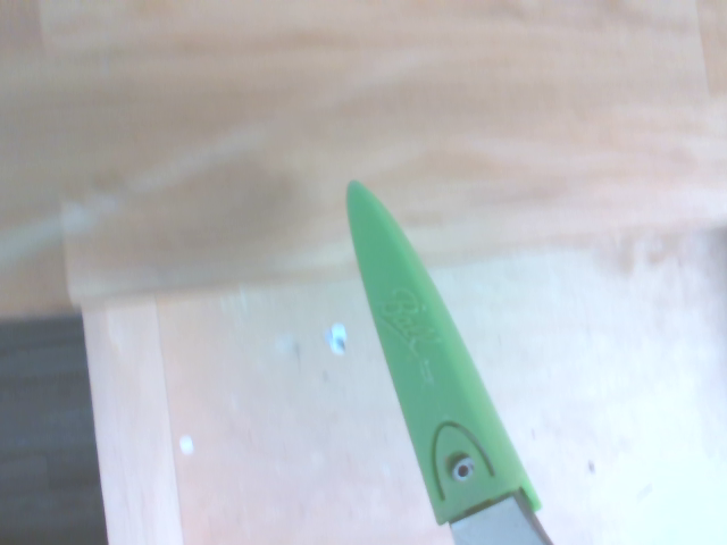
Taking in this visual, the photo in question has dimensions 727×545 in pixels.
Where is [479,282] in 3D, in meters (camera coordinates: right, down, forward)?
(0.078, 0.010, 0.471)

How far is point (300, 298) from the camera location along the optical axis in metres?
0.46

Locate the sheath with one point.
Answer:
(425, 362)

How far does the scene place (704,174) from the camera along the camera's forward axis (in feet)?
0.86

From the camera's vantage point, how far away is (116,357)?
0.37 metres

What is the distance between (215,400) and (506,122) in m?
0.29

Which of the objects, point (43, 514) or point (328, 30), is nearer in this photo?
point (328, 30)

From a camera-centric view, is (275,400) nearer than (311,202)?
No

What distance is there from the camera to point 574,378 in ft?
1.55

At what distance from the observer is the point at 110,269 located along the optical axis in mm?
260

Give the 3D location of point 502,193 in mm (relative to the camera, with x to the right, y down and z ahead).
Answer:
(52, -28, 263)

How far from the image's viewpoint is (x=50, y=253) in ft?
0.85

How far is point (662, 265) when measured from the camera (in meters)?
0.47

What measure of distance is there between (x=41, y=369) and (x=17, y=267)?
1.13m

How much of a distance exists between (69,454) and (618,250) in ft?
3.70

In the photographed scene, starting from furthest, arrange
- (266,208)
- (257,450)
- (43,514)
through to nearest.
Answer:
(43,514)
(257,450)
(266,208)

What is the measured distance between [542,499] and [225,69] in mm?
354

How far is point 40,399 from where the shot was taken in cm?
127.4
